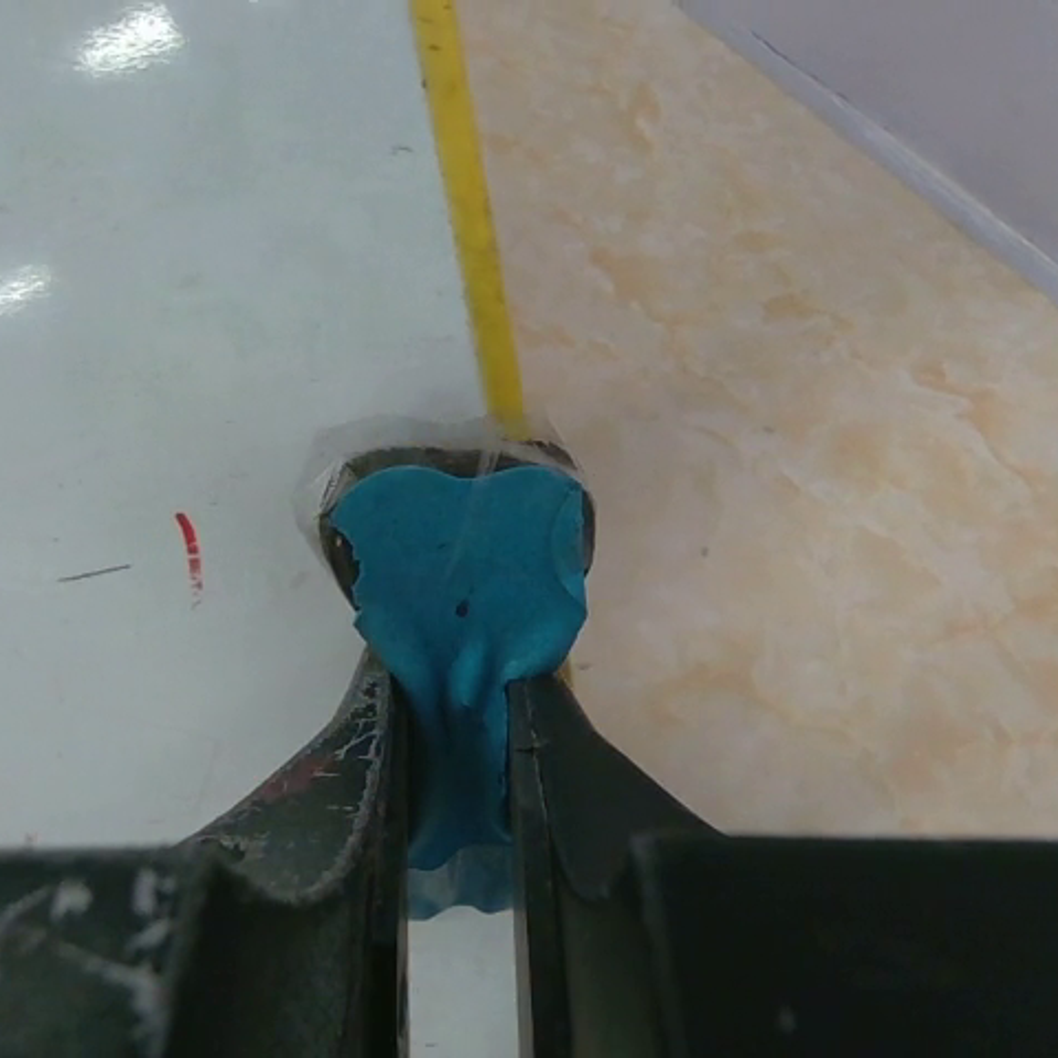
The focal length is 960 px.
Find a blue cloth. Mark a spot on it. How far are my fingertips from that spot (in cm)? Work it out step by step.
Where the fingertips would meet: pixel (479, 667), depth ≈ 14.9 cm
Blue cloth: pixel (468, 541), depth ≈ 11.8 cm
Ahead = object depth - fingertip depth = 11.8 - 14.9 = -3.1 cm
Right of the fingertips ≈ -0.1 cm
Down from the fingertips ≈ -2.0 cm
Distance = √(ahead² + right² + down²) = √((-3.1)² + (-0.1)² + (-2.0)²) = 3.7 cm
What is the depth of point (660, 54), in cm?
46.5
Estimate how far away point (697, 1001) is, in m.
0.035
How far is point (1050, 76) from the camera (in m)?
0.349
